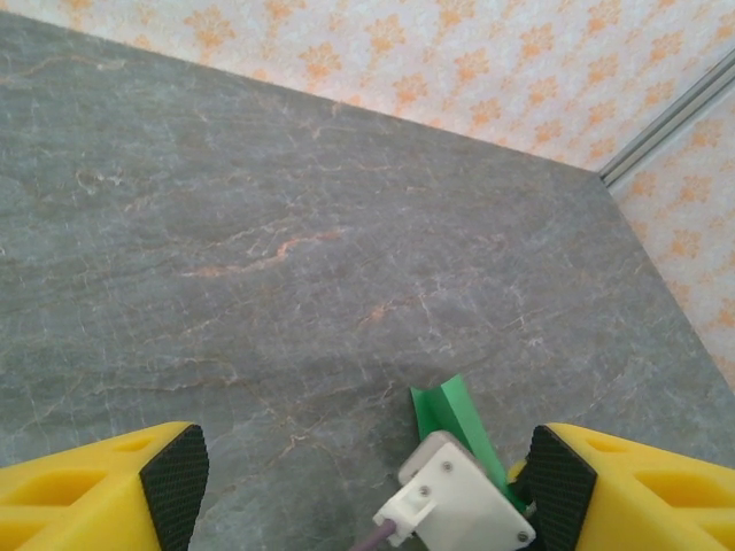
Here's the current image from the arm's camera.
> For this image, is the white plastic block near (466, 505) less than 10 cm away from the camera?
no
> Say the depth of the point at (208, 442). Roughly is fine.
32 cm
> Compute the depth of the point at (487, 359) in camera coordinates. Roughly is fine.
48 cm
> Which is farther from the spot the photo was taken from, the point at (170, 441) or the point at (378, 444)?
the point at (378, 444)
> Depth to the point at (291, 433), please. Roughly is fine.
35 cm
